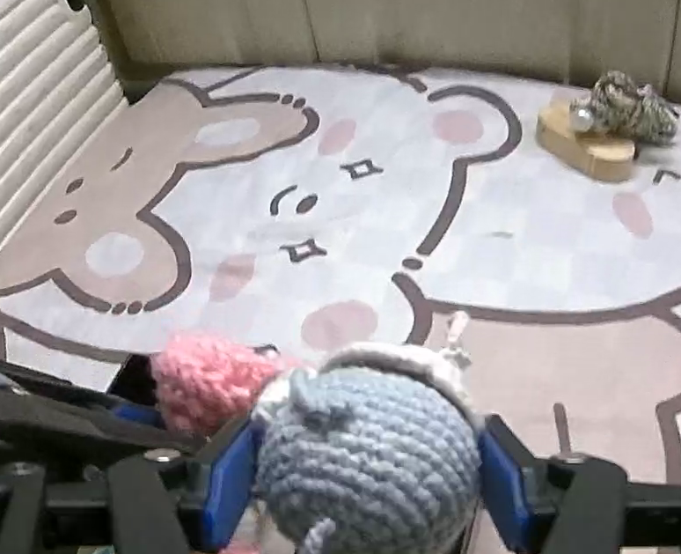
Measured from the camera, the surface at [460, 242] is 43.1 cm away.
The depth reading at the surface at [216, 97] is 60.3 cm.
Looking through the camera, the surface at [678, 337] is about 34.8 cm away.
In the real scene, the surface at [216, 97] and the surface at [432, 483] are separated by 55.6 cm, point to point.
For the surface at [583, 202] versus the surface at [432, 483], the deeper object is the surface at [583, 202].
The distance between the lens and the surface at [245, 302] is 42.8 cm.
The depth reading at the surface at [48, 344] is 42.9 cm.
